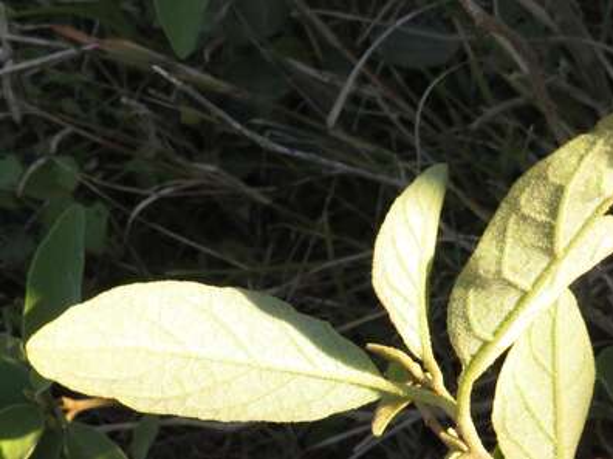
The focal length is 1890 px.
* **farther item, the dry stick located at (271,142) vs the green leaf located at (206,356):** The dry stick
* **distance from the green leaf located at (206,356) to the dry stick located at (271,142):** 10.6 in
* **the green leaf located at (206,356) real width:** 1.1 in
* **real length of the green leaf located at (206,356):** 3.1 in
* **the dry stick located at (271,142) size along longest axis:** 3.8 in
